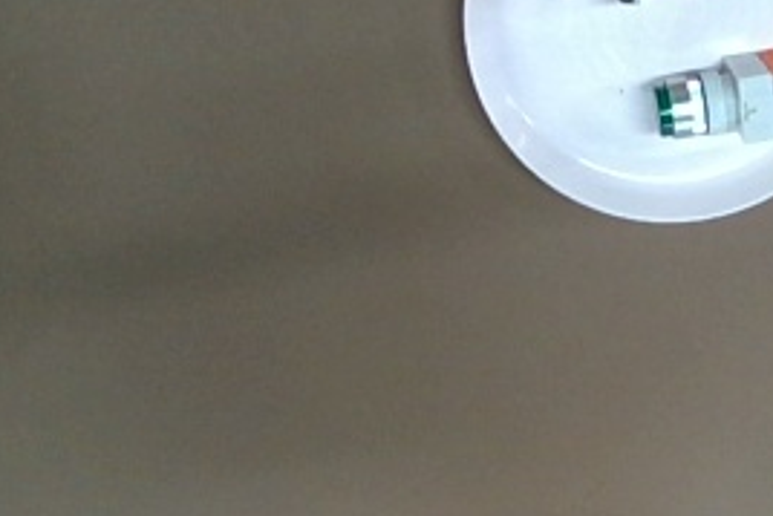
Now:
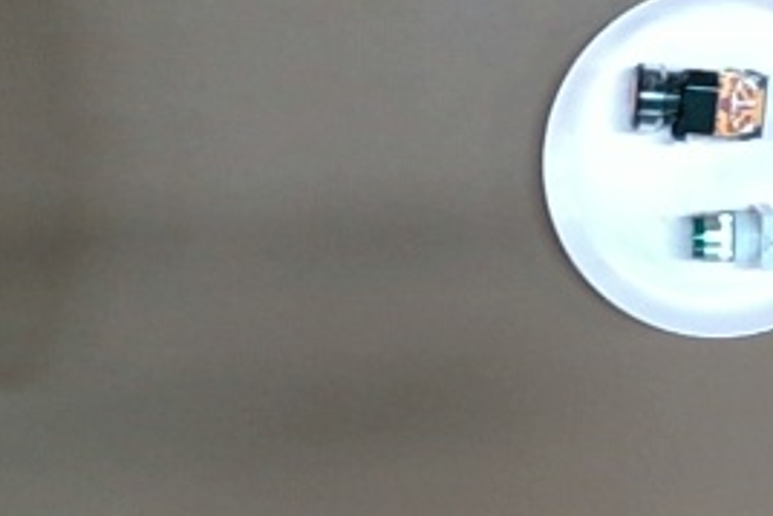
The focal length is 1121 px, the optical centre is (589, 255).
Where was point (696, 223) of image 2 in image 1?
[660, 94]
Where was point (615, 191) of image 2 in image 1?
[558, 69]
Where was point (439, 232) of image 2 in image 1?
[358, 145]
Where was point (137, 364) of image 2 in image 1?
[44, 343]
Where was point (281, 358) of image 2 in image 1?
[206, 312]
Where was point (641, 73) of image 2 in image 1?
out of view
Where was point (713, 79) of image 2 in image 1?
out of view
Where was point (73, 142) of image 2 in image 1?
out of view
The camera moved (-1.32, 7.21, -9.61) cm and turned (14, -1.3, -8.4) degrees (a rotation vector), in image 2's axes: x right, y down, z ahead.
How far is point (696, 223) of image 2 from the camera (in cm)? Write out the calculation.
Same point in image 1: (660, 94)
Lens distortion: small
With the camera's turn undone = (660, 94) rotated by (-14, 1.3, 8.4) degrees = (688, 382)
Shift in y = 382 - 223 = 159 px
Pixels from centre = 382 - 255 = 127 px
Depth = (focal length * move down - pixels from centre * move ahead) / shift = (1121 * 7.21 - 127 * (-9.61)) / 159 = (8082.41 - (-1220.47)) / 159 = 9302.88 / 159 = 58.5 cm
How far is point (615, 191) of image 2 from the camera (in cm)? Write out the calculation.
Same point in image 1: (558, 69)
Lens distortion: small
With the camera's turn undone = (558, 69) rotated by (-14, 1.3, 8.4) degrees = (591, 343)
Shift in y = 343 - 191 = 152 px
Pixels from centre = 343 - 255 = 88 px
Depth = (focal length * move down - pixels from centre * move ahead) / shift = (1121 * 7.21 - 88 * (-9.61)) / 152 = (8082.41 - (-845.68)) / 152 = 8928.09 / 152 = 58.7 cm
